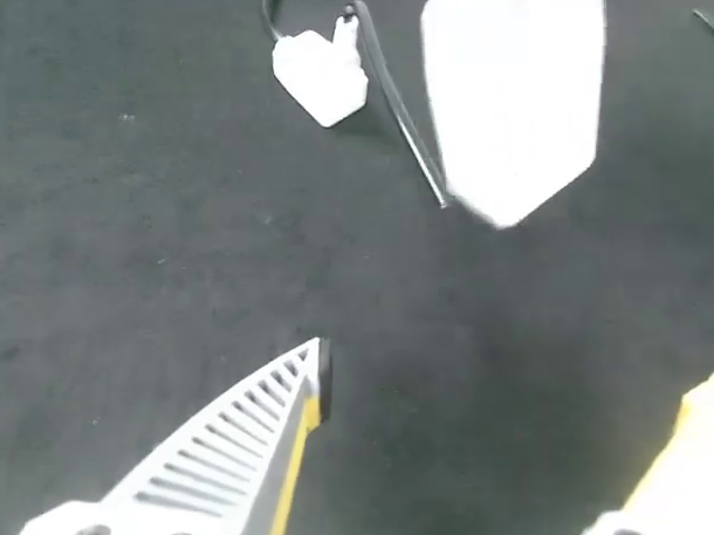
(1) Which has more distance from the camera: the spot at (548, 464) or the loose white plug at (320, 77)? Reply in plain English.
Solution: Ranking the loose white plug at (320, 77) and the spot at (548, 464) by depth, the farther comes out as the loose white plug at (320, 77).
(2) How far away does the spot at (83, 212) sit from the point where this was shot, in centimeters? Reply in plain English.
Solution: The camera is separated from the spot at (83, 212) by 23.9 centimeters.
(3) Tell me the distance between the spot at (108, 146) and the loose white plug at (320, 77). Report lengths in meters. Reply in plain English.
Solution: The spot at (108, 146) and the loose white plug at (320, 77) sit about 0.109 meters from each other.
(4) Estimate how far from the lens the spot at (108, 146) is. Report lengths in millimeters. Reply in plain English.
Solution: From the lens, the spot at (108, 146) is about 258 millimeters away.
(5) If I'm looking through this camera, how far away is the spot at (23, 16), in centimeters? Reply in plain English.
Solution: From the viewpoint of this photo, the spot at (23, 16) is 29.3 centimeters away.
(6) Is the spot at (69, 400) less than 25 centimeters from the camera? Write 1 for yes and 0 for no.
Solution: 1
